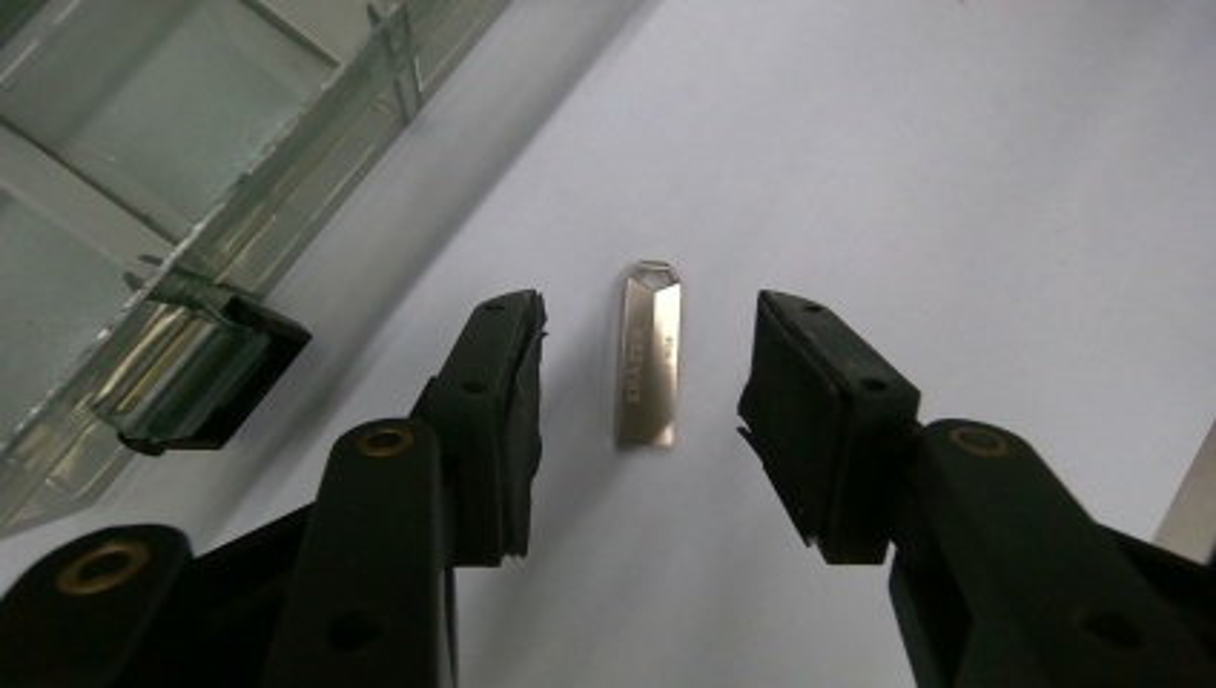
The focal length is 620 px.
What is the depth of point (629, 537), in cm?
13.1
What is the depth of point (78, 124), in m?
0.116
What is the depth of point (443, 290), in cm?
12.7
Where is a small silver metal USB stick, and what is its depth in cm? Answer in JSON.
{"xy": [649, 354], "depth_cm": 13.1}
